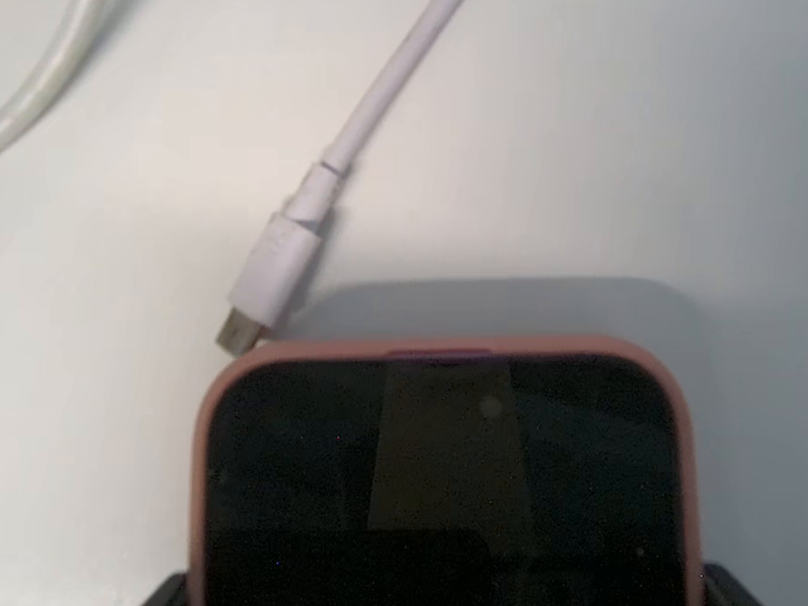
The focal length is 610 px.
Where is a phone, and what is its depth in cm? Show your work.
Pixel: (449, 570)
Endpoints: (190, 552), (699, 552)
Size in the image = 699 - 190 = 509 px
Physical size ~ 6.9 cm
Depth = focal length * physical size / size in the image = 610 * 6.9 / 509 = 8.3 cm
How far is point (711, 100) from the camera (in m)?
0.11
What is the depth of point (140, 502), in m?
0.10
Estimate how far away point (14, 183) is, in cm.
11.2
